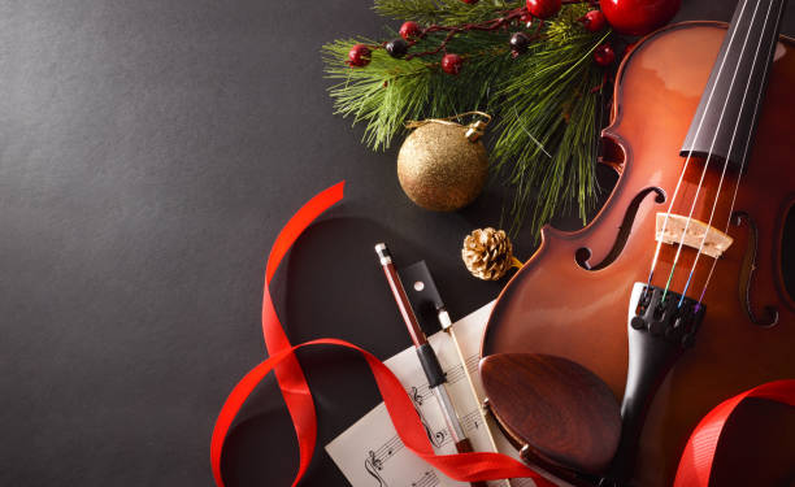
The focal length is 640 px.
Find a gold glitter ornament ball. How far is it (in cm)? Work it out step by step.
Pixel: (442, 166)
Opposite edges: (405, 140), (479, 192)
Apparent span = sqrt((479 - 405)^2 + (192 - 140)^2) = 90 px
Real span: about 6.0 cm
Depth = focal length * real span / apparent span = 640 * 6.0 / 90 = 42.7 cm
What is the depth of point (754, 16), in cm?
41.5
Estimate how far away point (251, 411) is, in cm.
44.3
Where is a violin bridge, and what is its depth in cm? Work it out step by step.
Pixel: (693, 234)
Opposite edges: (656, 224), (730, 246)
Apparent span = sqrt((730 - 656)^2 + (246 - 224)^2) = 77 px
Real span: about 4.6 cm
Depth = focal length * real span / apparent span = 640 * 4.6 / 77 = 38.2 cm
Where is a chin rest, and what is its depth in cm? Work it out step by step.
Pixel: (554, 411)
Opposite edges: (481, 360), (613, 455)
Apparent span = sqrt((613 - 481)^2 + (455 - 360)^2) = 163 px
Real span: about 8.5 cm
Depth = focal length * real span / apparent span = 640 * 8.5 / 163 = 33.4 cm
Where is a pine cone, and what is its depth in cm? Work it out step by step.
Pixel: (487, 253)
Opposite edges: (474, 231), (500, 277)
Apparent span = sqrt((500 - 474)^2 + (277 - 231)^2) = 53 px
Real span: about 3.6 cm
Depth = focal length * real span / apparent span = 640 * 3.6 / 53 = 43.5 cm
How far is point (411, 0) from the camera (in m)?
0.48
